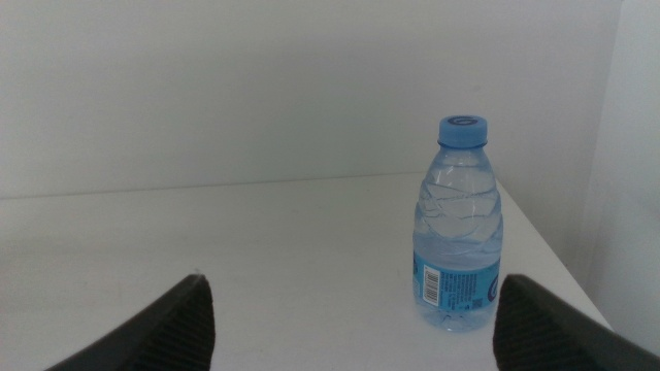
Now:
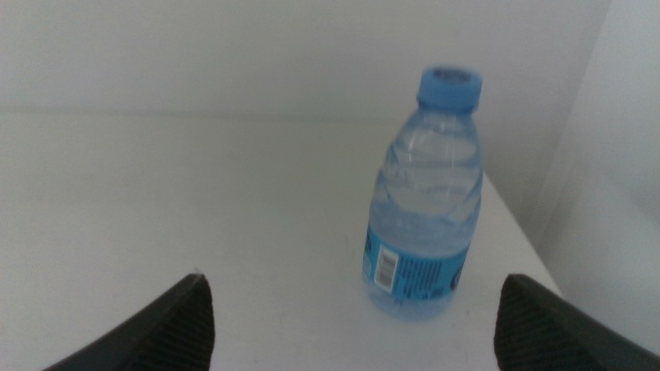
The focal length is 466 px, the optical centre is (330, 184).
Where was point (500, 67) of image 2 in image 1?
[522, 116]
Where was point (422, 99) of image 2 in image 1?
[441, 141]
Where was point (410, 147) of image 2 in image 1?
[438, 181]
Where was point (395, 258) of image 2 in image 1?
[437, 274]
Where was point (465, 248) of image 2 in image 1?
[496, 263]
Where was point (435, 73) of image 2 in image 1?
[449, 120]
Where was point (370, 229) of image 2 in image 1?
[415, 253]
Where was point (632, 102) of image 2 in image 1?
[647, 132]
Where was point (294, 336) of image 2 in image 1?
[359, 349]
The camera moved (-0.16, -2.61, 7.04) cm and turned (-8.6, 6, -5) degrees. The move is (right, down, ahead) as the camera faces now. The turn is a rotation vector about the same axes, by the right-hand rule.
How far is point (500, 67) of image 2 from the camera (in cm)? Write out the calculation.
Same point in image 1: (522, 116)
Lens distortion: small
Corrected for the turn = (522, 116) rotated by (8.6, -6, 5) degrees = (480, 62)
Parallax in x = 480 - 500 = -20 px
Pixels from centre = 480 - 330 = 150 px
Depth = (focal length * move right - pixels from centre * move ahead) / parallax = (466 * (-0.16) - 150 * 7.04) / (-20) = (-74.56 - 1056) / (-20) = -1130.56 / (-20) = 56.5 cm
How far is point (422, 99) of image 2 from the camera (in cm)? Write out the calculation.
Same point in image 1: (441, 141)
Lens distortion: small
Corrected for the turn = (441, 141) rotated by (8.6, -6, 5) degrees = (399, 78)
Parallax in x = 399 - 422 = -23 px
Pixels from centre = 399 - 330 = 69 px
Depth = (focal length * move right - pixels from centre * move ahead) / parallax = (466 * (-0.16) - 69 * 7.04) / (-23) = (-74.56 - 485.76) / (-23) = -560.32 / (-23) = 24.4 cm
